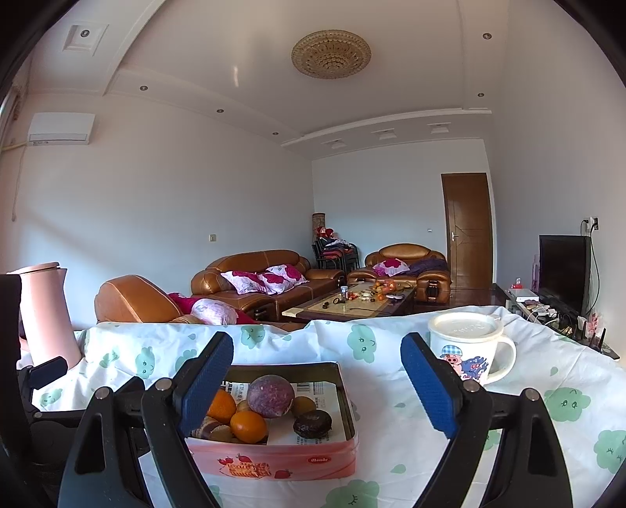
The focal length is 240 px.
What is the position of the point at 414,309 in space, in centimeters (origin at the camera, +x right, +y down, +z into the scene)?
(131.8, 53.6, 300.2)

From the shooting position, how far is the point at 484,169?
3317 mm

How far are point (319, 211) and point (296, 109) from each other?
92.09 inches

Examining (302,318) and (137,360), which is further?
(302,318)

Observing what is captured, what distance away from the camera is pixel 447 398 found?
6.7 centimetres

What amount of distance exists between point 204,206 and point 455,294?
4.030 meters

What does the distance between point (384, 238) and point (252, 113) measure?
311.6 centimetres

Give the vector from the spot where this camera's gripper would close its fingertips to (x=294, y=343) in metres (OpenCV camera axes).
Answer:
(-0.033, 0.075, 0.218)

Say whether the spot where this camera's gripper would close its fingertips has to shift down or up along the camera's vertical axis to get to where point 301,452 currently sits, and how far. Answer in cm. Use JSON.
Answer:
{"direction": "down", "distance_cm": 10.5}

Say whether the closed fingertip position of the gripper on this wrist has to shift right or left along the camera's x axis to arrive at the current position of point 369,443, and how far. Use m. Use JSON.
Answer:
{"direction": "right", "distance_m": 0.053}

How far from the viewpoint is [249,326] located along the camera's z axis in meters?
0.391

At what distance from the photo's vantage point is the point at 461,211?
3.663 meters

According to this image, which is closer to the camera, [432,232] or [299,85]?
[299,85]

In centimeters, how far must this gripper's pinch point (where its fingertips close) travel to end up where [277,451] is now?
11.0

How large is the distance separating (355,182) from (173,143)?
336.6 cm

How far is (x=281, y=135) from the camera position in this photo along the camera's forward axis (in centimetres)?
366.2

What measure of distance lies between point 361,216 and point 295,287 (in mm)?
2262

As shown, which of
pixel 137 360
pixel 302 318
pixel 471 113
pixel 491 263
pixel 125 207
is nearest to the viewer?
pixel 137 360

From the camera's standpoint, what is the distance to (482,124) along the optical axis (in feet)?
8.989

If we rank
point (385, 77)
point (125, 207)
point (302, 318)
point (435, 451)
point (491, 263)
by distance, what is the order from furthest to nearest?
point (491, 263), point (385, 77), point (125, 207), point (302, 318), point (435, 451)

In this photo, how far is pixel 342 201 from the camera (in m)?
4.653

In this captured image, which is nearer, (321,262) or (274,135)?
(274,135)

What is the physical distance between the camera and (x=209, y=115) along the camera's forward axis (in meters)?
2.605

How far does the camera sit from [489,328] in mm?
233

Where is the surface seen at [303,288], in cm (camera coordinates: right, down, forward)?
(-15.7, 23.8, 301.4)

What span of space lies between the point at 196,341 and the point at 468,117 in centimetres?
430.0

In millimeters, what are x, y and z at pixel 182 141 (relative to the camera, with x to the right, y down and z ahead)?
(-1656, -1586, 2343)
